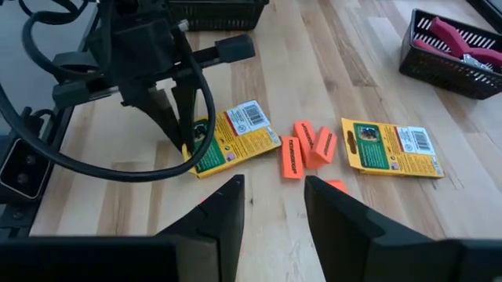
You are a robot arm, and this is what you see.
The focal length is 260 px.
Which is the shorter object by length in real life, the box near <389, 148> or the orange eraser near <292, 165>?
orange eraser
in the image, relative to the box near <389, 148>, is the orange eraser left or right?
left
